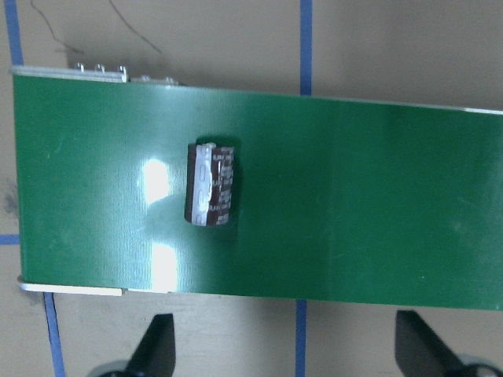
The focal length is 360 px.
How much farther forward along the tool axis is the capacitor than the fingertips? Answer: ~3.3 inches
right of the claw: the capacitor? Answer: no
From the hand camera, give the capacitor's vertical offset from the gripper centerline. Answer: 2.4 inches up
